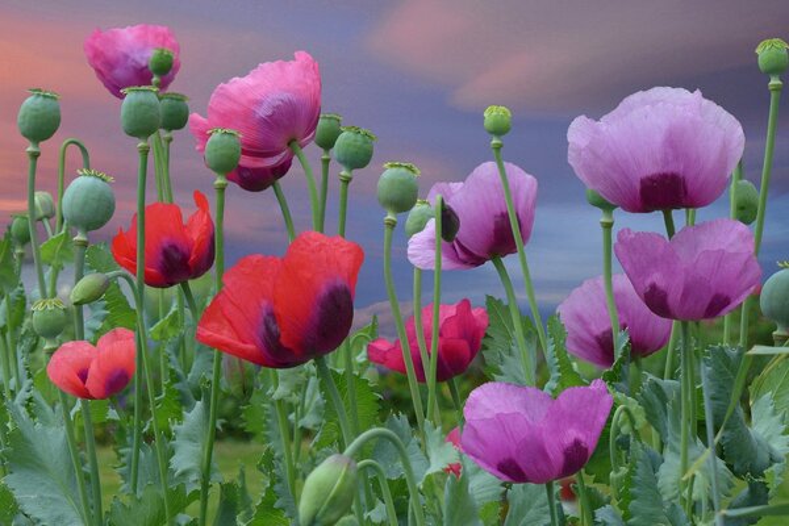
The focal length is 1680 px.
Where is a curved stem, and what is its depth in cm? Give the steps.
Position in the image: (517, 322)
Edges: (499, 258), (534, 384)
Apparent span = √((534 − 499)² + (384 − 258)²) = 131 px
Physical span ≈ 8.7 cm
Depth = focal length × physical span / apparent span = 1680 × 8.7 / 131 = 111.6 cm
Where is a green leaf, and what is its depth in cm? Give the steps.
Position in the image: (559, 360)
Edges: (552, 316), (563, 389)
Apparent span = √((563 − 552)² + (389 − 316)²) = 74 px
Physical span ≈ 5.1 cm
Depth = focal length × physical span / apparent span = 1680 × 5.1 / 74 = 115.8 cm
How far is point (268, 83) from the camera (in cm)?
113.0
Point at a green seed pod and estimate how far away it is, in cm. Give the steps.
Position in the image: (88, 200)
Edges: (82, 233), (96, 170)
Apparent span = √((96 − 82)² + (233 − 170)²) = 65 px
Physical span ≈ 4.4 cm
Depth = focal length × physical span / apparent span = 1680 × 4.4 / 65 = 113.7 cm
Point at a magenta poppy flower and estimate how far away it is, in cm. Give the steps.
Position in the image: (658, 150)
Edges: (568, 157), (744, 142)
Apparent span = √((744 − 568)² + (157 − 142)²) = 177 px
Physical span ≈ 10.1 cm
Depth = focal length × physical span / apparent span = 1680 × 10.1 / 177 = 95.9 cm
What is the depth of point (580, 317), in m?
1.189
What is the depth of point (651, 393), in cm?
102.1
